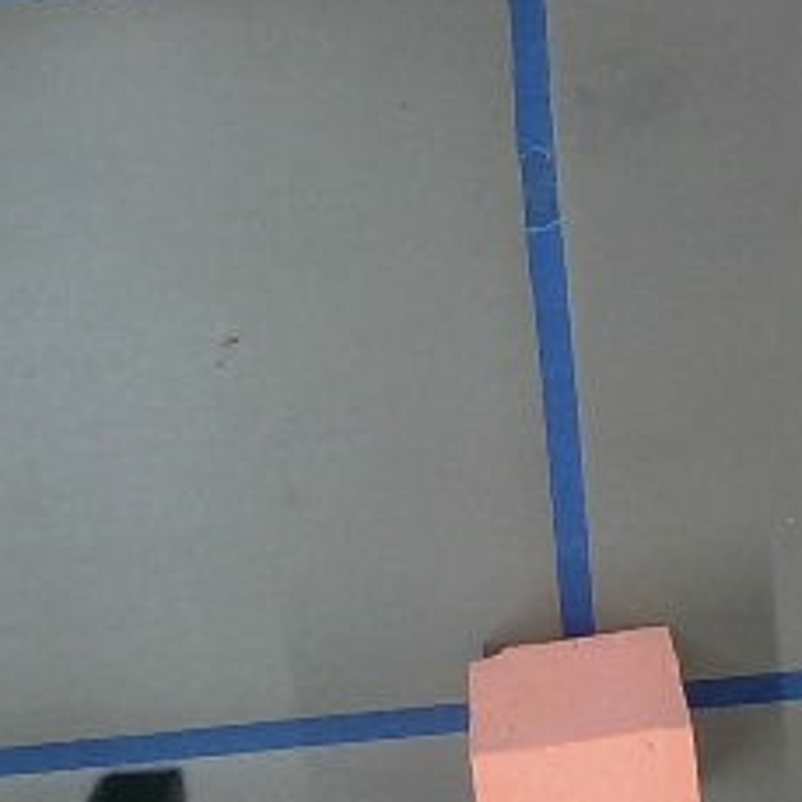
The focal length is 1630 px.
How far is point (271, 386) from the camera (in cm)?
47.4
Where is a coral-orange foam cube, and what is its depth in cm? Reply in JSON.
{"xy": [583, 733], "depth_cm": 44.0}
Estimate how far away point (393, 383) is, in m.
0.475
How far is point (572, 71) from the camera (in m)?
0.455
